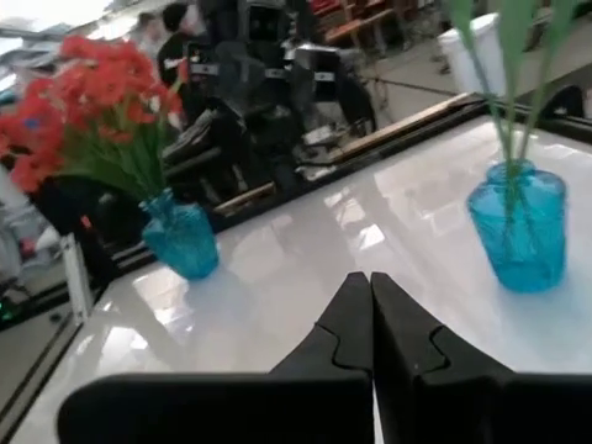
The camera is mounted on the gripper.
Does the camera see the spot at 54,322 from a shorter distance than the spot at 527,250?
(1) No
(2) Yes
=> (1)
What's the depth to the spot at 530,204?
(1) 27 cm
(2) 14 cm
=> (1)
camera to the spot at 110,53 distance pls
(1) 131 cm
(2) 75 cm
(3) 230 cm
(4) 43 cm
=> (4)
Please compute the straight-line distance between the spot at 527,250 and the spot at 530,204.
(1) 4 cm
(2) 9 cm
(3) 6 cm
(4) 15 cm
=> (1)
Say which is more distant from the camera: the spot at 472,210 or the spot at 96,99.
(1) the spot at 472,210
(2) the spot at 96,99
=> (2)
depth of the spot at 490,176
(1) 30 cm
(2) 47 cm
=> (1)
Measure the spot at 490,176 to the spot at 472,210, straight line.
(1) 11 cm
(2) 3 cm
(3) 6 cm
=> (2)
how far is the spot at 110,53 from the spot at 96,99 in real life
(1) 3 cm
(2) 5 cm
=> (2)
